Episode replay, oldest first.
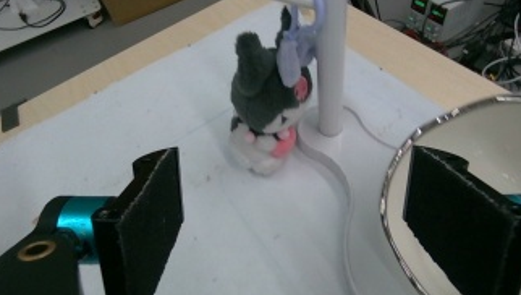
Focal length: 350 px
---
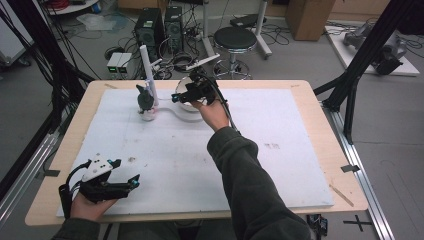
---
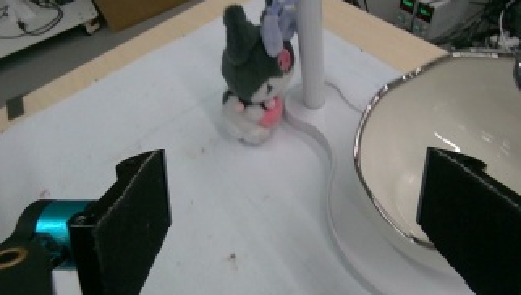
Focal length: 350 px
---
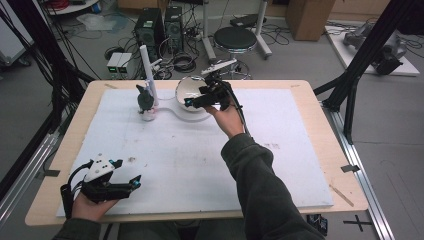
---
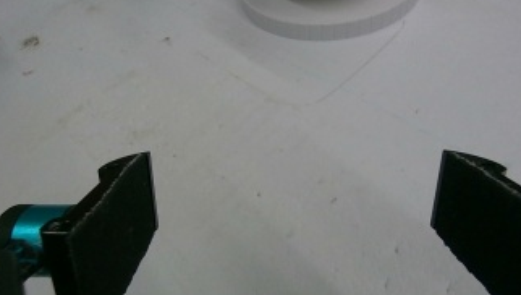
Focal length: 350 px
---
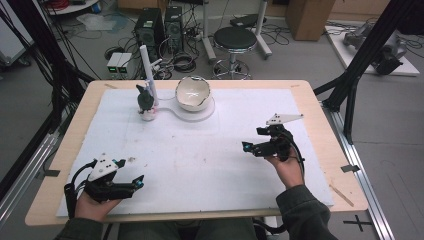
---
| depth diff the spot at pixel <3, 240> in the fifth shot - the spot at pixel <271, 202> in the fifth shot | -14.0 centimetres |
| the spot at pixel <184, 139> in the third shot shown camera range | 35.2 centimetres |
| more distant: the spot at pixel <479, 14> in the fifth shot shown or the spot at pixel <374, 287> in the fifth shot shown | The spot at pixel <479, 14> in the fifth shot shown |
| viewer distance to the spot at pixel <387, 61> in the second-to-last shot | 26.7 centimetres |
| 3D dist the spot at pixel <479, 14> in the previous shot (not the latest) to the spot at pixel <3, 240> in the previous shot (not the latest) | 34.0 centimetres |
